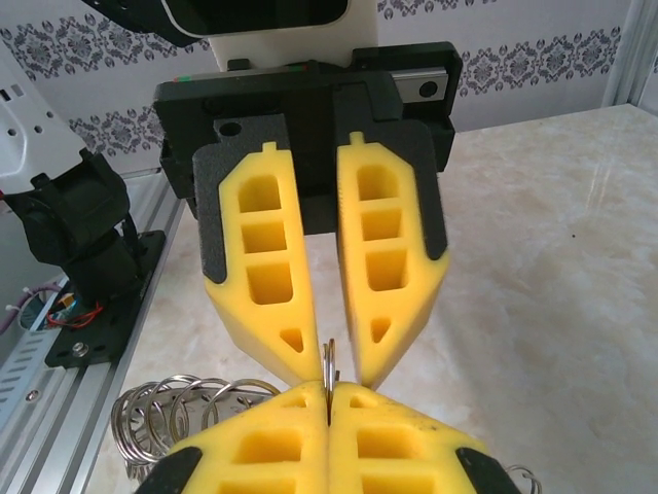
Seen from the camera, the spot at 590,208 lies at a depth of 0.44 metres.
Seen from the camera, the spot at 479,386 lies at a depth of 0.30 metres.
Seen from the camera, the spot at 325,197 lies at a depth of 0.15 metres.
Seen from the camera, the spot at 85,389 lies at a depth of 0.35 metres.
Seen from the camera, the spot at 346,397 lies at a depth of 0.08 metres.
